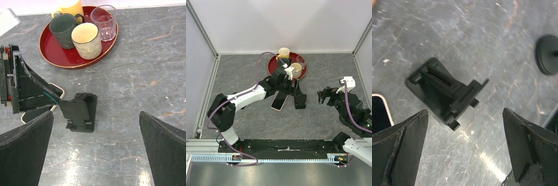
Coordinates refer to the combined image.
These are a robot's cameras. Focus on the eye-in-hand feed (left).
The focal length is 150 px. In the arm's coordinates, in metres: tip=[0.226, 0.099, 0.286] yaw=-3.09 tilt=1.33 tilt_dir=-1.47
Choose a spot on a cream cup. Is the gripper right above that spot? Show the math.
Cream cup: pixel (86, 38)
Spot straight below the gripper: (117, 147)
Gap right in the image ~ -0.069 m
Gap up in the image ~ 0.304 m
Image right, in the arm's axes = (cos(yaw), sin(yaw)) = (cos(-3.09), sin(-3.09)) = (-0.999, -0.052)
Image up, in the arm's axes = (-sin(yaw), cos(yaw)) = (0.052, -0.999)
Move = gap right * image right + gap up * image up = -0.069 * (-0.999, -0.052) + 0.304 * (0.052, -0.999) = (0.085, -0.300) m
Goal = tip + move = (0.226, 0.099) + (0.085, -0.300) = (0.311, -0.201) m
Distance to move = sqrt(0.085**2 + (-0.300)**2) = 0.312 m
Lined up (within 0.02 m)? 0.312 >= 0.02, so no
